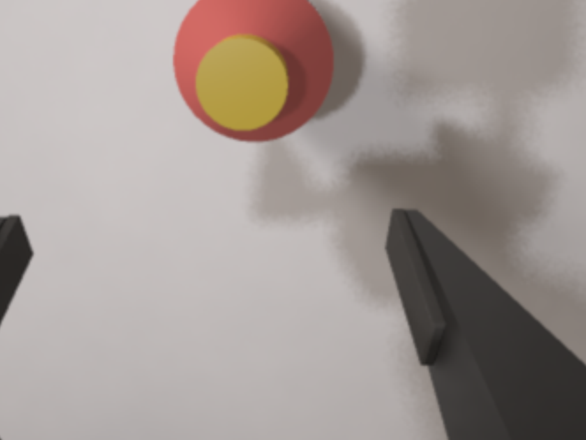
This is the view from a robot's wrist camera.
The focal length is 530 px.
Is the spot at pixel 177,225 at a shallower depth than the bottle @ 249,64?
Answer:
no
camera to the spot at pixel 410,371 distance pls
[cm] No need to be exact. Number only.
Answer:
40
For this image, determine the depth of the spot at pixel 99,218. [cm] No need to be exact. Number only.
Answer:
35
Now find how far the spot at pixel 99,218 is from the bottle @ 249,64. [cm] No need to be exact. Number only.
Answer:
23
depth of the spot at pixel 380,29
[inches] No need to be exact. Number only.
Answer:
12
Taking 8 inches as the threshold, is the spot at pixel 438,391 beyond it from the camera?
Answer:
no
